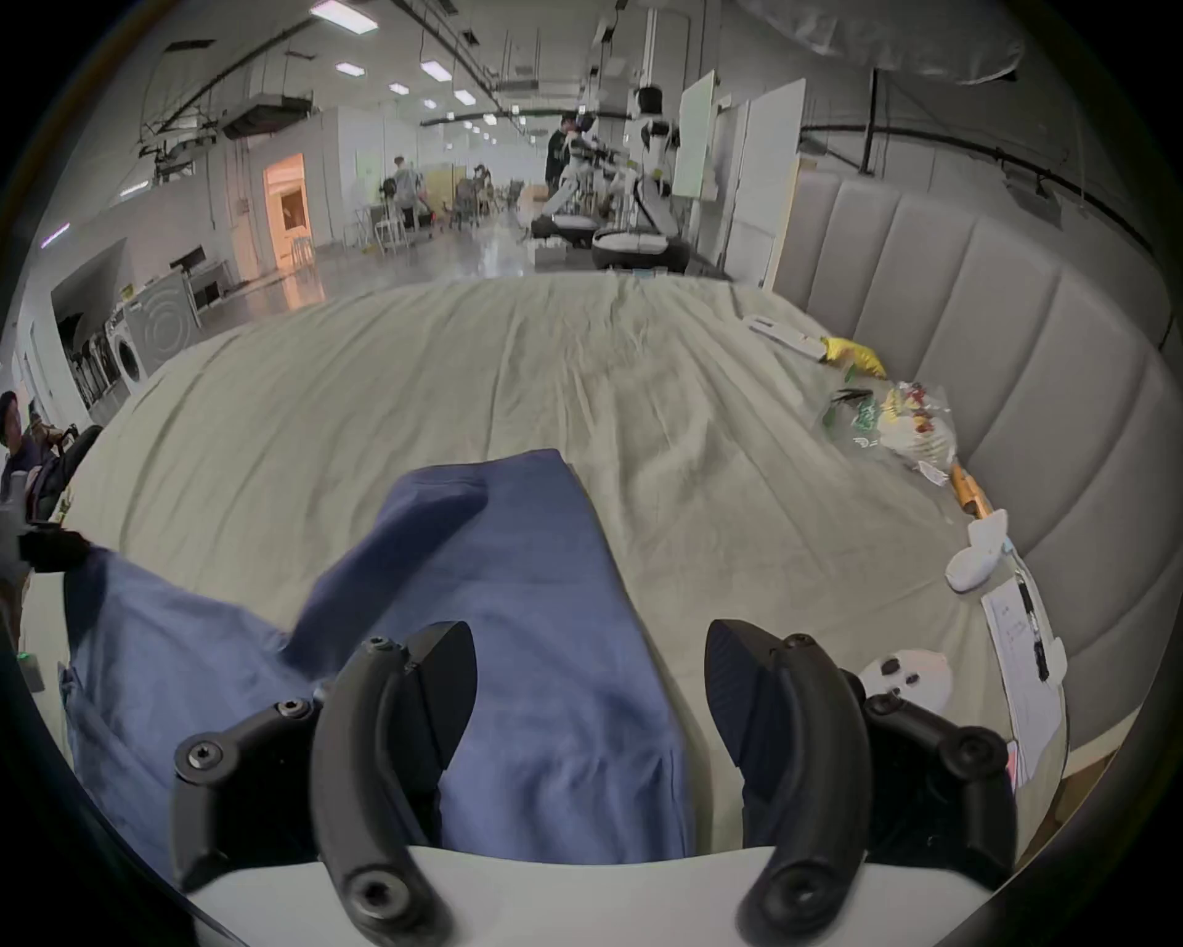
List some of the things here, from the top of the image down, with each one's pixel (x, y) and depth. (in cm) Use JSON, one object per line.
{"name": "white stool", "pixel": [391, 230], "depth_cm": 357.1}
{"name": "white stool", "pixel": [357, 232], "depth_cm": 414.4}
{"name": "yellow cloth", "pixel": [864, 357], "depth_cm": 43.5}

